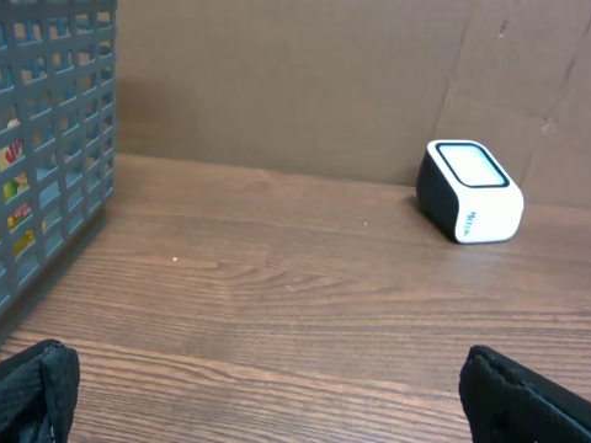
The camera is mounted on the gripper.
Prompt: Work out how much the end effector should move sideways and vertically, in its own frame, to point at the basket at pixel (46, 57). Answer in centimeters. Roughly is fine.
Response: Left: 15 cm and up: 5 cm.

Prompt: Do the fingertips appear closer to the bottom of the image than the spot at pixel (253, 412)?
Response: No.

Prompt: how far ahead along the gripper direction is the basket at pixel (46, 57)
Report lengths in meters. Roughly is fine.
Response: 0.21 m.

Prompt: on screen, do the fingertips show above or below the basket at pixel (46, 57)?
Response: Below.

